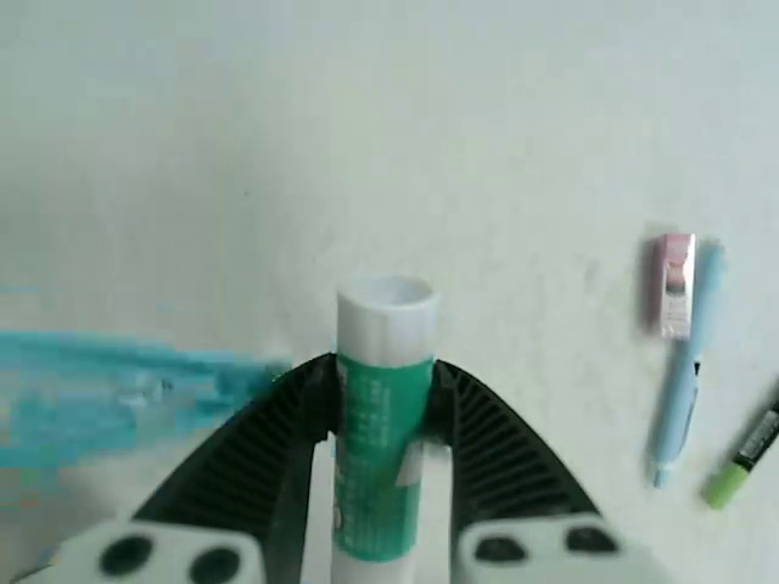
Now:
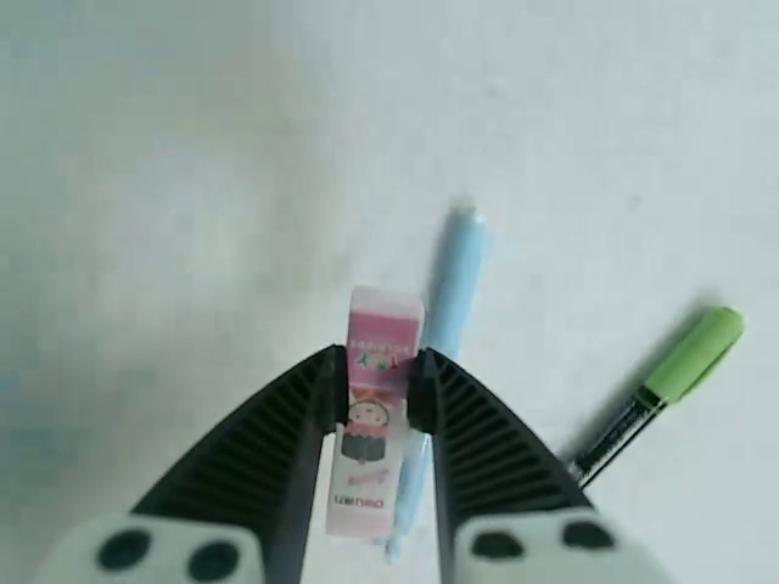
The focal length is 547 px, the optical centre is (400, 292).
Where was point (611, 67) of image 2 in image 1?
[739, 152]
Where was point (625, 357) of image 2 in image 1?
out of view
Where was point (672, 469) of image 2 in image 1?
out of view
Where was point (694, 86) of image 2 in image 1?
out of view
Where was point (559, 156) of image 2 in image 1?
[715, 202]
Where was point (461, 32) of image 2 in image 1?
[646, 138]
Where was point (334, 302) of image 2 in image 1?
[574, 295]
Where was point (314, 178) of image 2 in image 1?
[562, 219]
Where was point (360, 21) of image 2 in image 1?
[588, 136]
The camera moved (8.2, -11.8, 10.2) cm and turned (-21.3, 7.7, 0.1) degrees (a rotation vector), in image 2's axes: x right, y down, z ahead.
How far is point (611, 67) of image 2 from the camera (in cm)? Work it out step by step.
In image 1: (739, 152)
Lens distortion: small
With the camera's turn undone = (739, 152) rotated by (21.3, -7.7, -0.1) degrees = (693, -78)
Parallax in y = -78 - 67 = -145 px
Pixels from centre = -78 - 292 = -370 px
Depth = (focal length · move down - pixels from centre · move ahead) / parallax = (547 · (-11.8) - (-370) · 10.2) / (-145) = (-6454.6 - (-3774)) / (-145) = -2680.6 / (-145) = 18.5 cm
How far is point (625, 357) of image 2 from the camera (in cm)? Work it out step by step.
In image 1: out of view, so can't triangulate
Depth ≈ 21.0 cm
